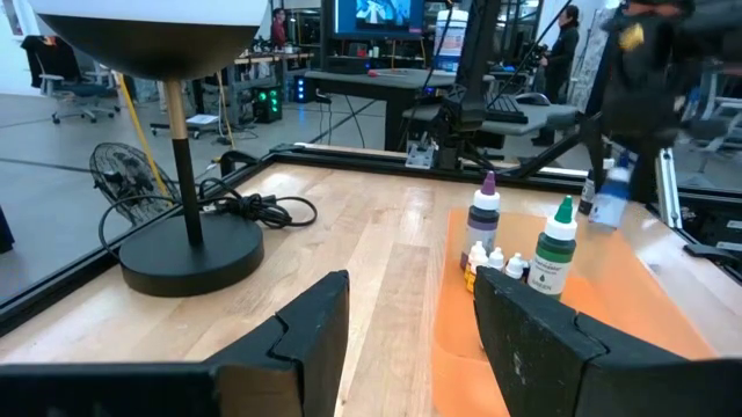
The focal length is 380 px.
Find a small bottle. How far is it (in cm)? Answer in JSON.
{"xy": [550, 264], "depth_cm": 35.6}
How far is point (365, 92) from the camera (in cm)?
123.6
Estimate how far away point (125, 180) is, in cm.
181.9
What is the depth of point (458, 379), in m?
0.24
